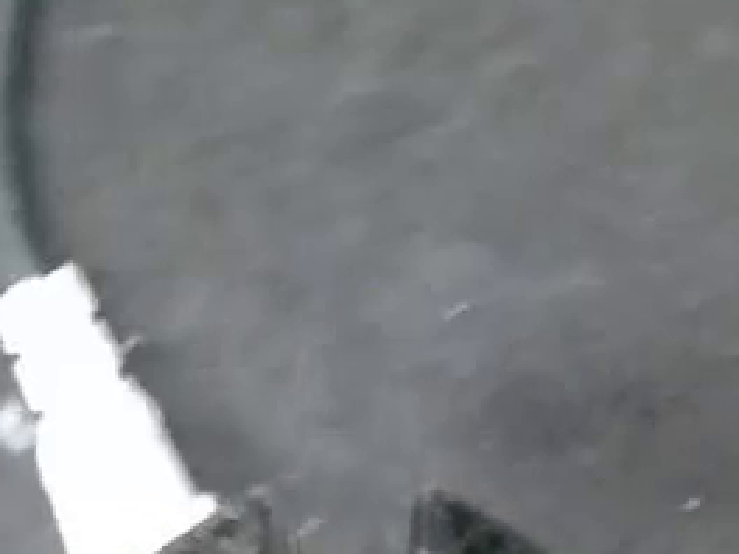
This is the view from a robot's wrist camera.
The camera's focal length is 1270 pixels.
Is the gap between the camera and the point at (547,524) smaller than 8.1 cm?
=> No.
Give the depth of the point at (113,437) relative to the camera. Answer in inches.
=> Roughly 6.0 in from the viewpoint.
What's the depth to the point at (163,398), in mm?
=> About 152 mm.
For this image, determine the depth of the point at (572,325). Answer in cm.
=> The camera is 14.6 cm from the point at (572,325).
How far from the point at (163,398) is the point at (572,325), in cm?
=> Estimated: 4.9 cm.
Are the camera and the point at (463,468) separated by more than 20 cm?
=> No.
